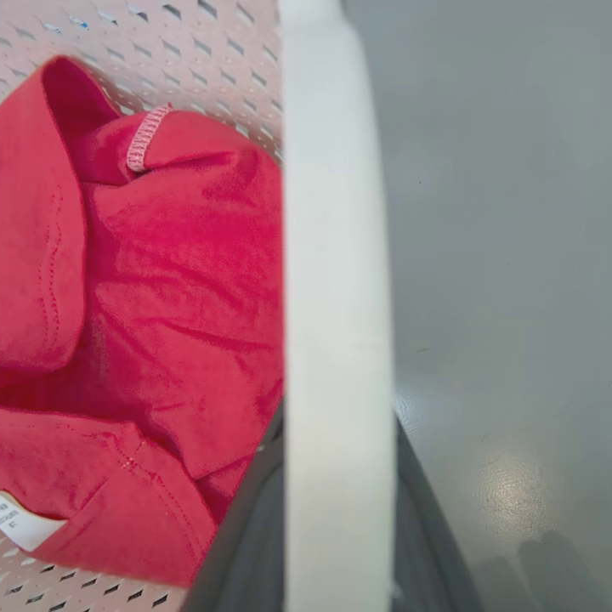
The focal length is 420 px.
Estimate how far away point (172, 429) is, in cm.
15.5
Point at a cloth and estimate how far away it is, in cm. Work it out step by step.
Position in the image: (95, 338)
Opposite edges: (22, 505), (188, 112)
Size in pixels = sqrt((188 - 22)^2 + (505 - 112)^2) = 427 px
Physical size: about 15.6 cm
Distance from the camera = focal length * physical size / size in pixels = 420 * 15.6 / 427 = 15.3 cm
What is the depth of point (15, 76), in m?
0.139
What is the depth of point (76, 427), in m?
0.136
